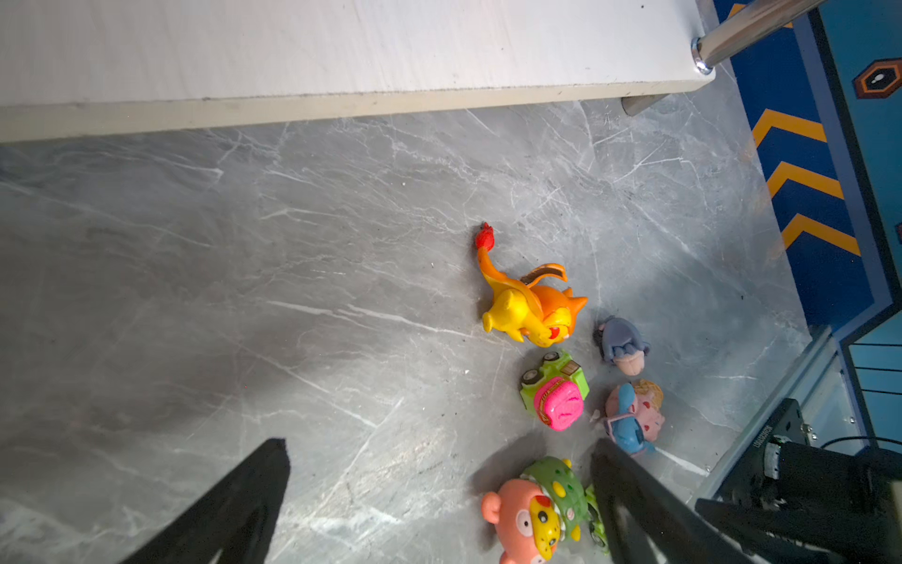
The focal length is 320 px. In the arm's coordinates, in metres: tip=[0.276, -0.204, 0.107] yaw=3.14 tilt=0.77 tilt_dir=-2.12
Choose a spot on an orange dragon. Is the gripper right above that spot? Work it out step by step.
Orange dragon: at (530, 308)
Where the gripper would land: (366, 399)
Gap right in the picture ≈ 0.091 m
Gap up in the picture ≈ 0.048 m
Picture right, in the arm's axes = (cos(yaw), sin(yaw)) = (cos(3.14), sin(3.14)) = (-1.000, 0.002)
Picture up, in the arm's axes = (-sin(yaw), cos(yaw)) = (-0.002, -1.000)
Move = gap right × picture right + gap up × picture up = 0.091 × (-1.000, 0.002) + 0.048 × (-0.002, -1.000) = (-0.091, -0.048) m
Goal = tip + move = (0.276, -0.204) + (-0.091, -0.048) = (0.185, -0.252) m
Length of the move = √((-0.091)² + (-0.048)²) = 0.103 m
Lined up (within 0.02 m)? 0.103 ≥ 0.02, so no
